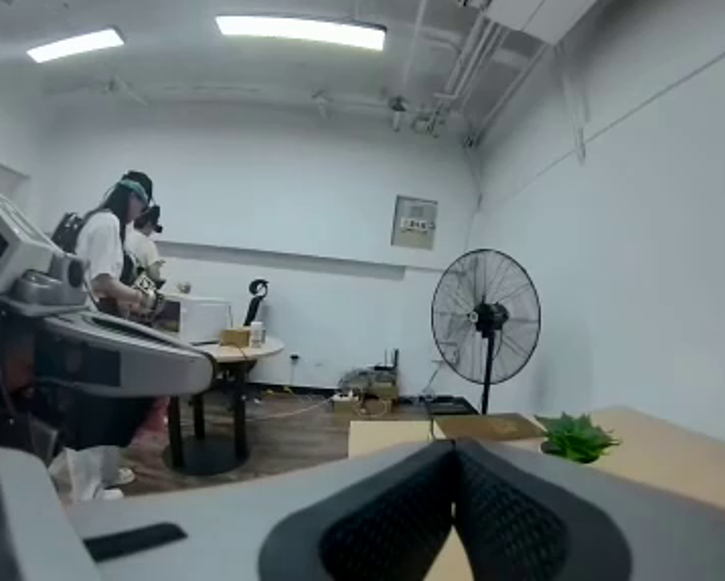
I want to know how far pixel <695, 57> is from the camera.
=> 55.6cm.
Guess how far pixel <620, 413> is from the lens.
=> 76.4cm.
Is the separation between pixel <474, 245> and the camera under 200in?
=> Yes.
